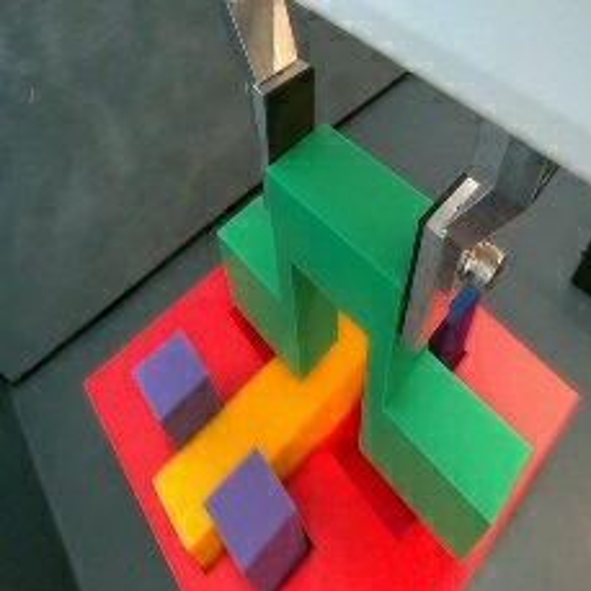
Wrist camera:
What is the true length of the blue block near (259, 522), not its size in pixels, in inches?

2.2 inches.

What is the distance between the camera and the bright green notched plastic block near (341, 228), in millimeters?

137 millimeters.

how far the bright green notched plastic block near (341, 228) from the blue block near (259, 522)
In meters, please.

0.099 meters.

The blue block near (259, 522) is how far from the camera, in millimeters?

171 millimeters.

